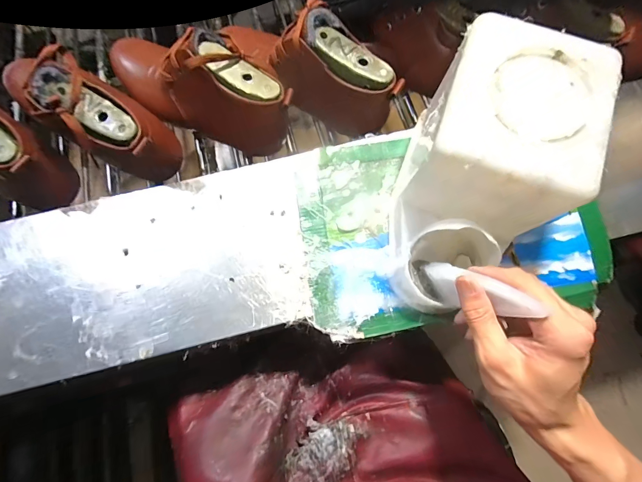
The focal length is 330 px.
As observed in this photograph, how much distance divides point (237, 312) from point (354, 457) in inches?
9.59

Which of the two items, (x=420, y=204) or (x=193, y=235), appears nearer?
(x=420, y=204)

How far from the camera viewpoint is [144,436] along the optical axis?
914 mm

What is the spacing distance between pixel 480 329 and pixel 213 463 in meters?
0.352

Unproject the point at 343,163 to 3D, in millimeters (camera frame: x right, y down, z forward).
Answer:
(28, -99, 421)

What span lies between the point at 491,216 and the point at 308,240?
197 millimetres

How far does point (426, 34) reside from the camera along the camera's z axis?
0.434m

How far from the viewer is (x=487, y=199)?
29.2cm

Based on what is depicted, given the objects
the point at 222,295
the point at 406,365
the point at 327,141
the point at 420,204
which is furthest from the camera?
the point at 406,365

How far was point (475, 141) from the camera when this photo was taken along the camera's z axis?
0.258 m

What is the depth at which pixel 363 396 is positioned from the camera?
465mm

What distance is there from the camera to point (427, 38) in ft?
1.435

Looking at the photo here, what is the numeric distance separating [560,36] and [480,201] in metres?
0.150

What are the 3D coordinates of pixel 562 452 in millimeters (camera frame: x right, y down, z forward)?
(179, 156, 244)

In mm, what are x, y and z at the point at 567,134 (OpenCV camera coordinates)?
(191, -82, 256)

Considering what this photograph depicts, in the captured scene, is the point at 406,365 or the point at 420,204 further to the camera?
the point at 406,365

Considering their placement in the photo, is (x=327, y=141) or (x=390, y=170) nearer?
(x=390, y=170)

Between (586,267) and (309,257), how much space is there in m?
0.333

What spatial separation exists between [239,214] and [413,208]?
21.2 centimetres

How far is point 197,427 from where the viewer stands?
0.428 m

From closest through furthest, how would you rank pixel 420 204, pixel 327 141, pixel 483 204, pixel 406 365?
pixel 483 204
pixel 420 204
pixel 327 141
pixel 406 365

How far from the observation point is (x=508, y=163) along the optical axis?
253mm

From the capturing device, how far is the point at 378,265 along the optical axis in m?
0.384
